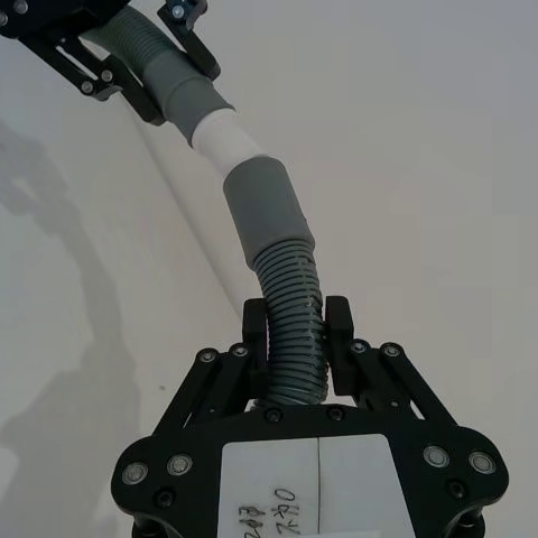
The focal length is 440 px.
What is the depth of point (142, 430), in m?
0.295
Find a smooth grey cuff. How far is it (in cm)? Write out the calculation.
Location: (266, 210)
Edge pixels: (233, 220), (296, 197)
Size in the image = sqrt((296 - 233)**2 + (220 - 197)**2) = 67 px
Actual size ~ 2.8 cm
Distance from the camera = focal length * actual size / size in the image = 440 * 2.8 / 67 = 18.4 cm
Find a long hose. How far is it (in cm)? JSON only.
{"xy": [285, 268], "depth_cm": 17.1}
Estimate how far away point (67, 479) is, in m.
0.246
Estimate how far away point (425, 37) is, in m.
0.458
